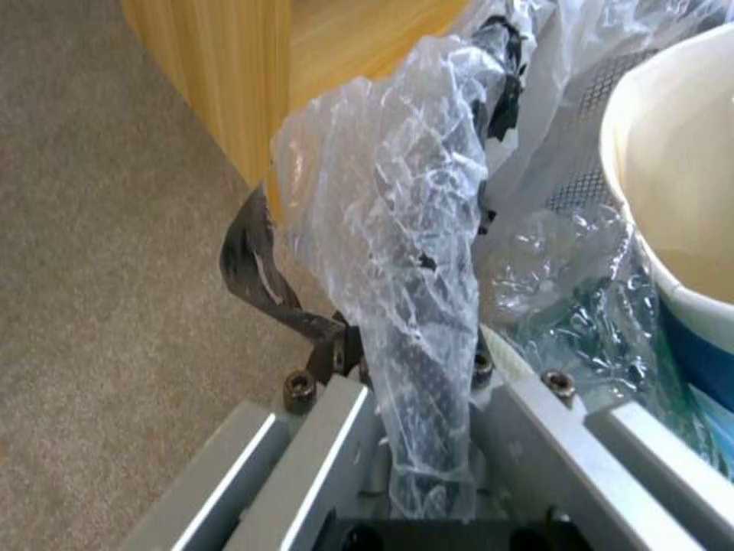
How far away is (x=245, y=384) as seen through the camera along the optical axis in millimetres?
430

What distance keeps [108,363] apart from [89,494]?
0.101 m

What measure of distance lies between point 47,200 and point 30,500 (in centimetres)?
27.1

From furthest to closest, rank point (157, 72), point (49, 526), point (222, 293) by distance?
point (157, 72), point (222, 293), point (49, 526)

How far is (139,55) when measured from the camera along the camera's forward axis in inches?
22.88

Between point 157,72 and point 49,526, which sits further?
point 157,72

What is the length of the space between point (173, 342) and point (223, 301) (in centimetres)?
6.6

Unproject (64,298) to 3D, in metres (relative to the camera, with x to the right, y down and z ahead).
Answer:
(-0.347, 0.017, 0.426)

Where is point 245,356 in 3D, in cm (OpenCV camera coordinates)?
(-14.2, 6.9, 44.2)

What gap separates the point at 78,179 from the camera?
48.4cm

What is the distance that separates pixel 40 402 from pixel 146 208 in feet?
0.660

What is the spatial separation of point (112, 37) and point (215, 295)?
1.277 feet

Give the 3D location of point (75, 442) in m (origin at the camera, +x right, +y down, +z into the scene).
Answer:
(-0.296, 0.126, 0.376)

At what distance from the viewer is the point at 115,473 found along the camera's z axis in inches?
14.68

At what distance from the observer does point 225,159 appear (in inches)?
21.21

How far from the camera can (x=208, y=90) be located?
496 millimetres

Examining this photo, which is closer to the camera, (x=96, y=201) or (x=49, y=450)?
(x=49, y=450)

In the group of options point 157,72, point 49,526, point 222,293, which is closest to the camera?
point 49,526

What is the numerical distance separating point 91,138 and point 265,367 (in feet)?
1.149

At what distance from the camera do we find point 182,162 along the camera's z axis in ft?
1.719

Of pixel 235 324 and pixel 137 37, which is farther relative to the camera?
pixel 137 37

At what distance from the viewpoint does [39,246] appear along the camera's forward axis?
441 millimetres

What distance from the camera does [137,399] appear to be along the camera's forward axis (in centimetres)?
40.1
